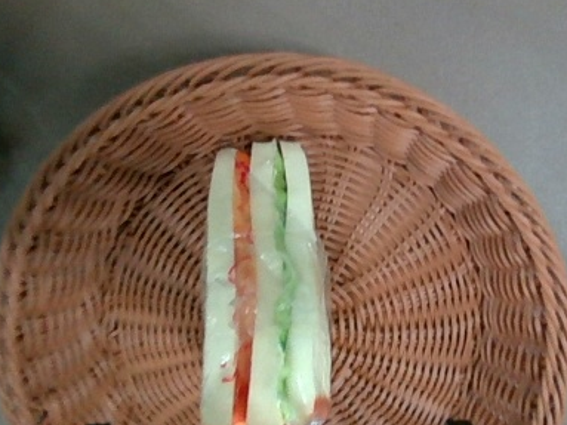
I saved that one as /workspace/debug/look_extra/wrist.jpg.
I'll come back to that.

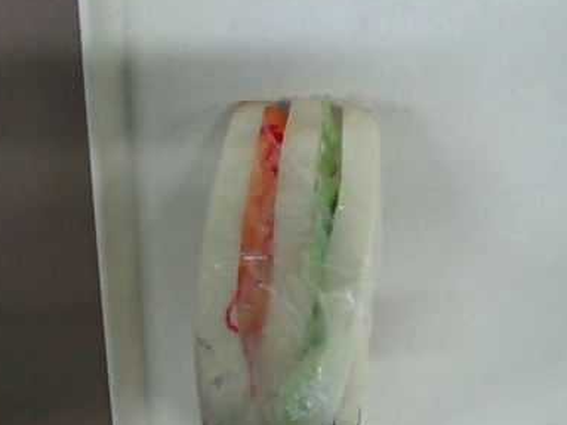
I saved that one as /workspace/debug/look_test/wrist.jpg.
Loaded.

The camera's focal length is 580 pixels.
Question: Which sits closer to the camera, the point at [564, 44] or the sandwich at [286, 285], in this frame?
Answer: the sandwich at [286, 285]

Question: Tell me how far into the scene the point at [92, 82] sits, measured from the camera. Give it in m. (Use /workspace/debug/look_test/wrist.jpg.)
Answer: 0.209 m

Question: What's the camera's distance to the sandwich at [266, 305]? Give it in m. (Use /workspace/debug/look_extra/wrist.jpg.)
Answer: 0.240 m

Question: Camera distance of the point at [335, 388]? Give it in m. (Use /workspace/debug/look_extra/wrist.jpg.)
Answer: 0.328 m

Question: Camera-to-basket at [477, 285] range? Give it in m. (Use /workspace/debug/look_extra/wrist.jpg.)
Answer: 0.311 m

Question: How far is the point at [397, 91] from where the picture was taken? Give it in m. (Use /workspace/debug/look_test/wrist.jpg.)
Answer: 0.207 m

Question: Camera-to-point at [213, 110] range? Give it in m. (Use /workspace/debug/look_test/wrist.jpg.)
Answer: 0.214 m

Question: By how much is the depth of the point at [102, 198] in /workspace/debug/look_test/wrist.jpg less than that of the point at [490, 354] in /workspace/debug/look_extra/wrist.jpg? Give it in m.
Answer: 0.087 m

